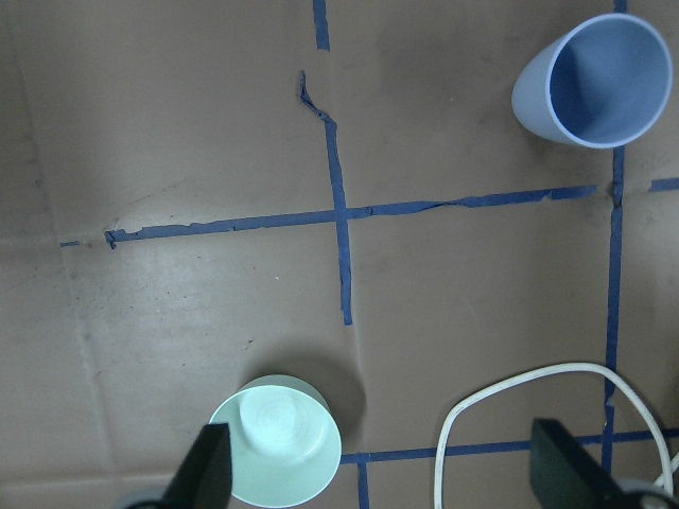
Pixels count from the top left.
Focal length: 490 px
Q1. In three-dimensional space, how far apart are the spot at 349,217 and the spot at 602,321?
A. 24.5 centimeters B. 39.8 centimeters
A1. A

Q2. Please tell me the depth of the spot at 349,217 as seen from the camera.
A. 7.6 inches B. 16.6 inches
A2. B

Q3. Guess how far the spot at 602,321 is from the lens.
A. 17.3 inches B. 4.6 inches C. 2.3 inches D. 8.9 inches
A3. A

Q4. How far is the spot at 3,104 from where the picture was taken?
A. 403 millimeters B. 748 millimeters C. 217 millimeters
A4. A

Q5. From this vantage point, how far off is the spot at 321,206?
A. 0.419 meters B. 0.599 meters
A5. A

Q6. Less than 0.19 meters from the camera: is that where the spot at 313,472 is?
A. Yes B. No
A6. B

